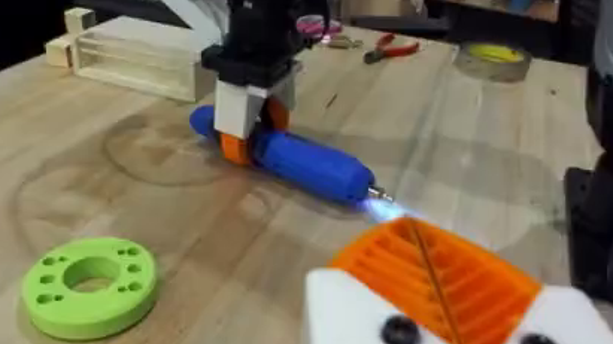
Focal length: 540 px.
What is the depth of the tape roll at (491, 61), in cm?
77.1
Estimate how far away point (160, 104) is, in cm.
66.0
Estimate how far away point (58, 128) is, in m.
0.594
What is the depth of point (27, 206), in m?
0.472
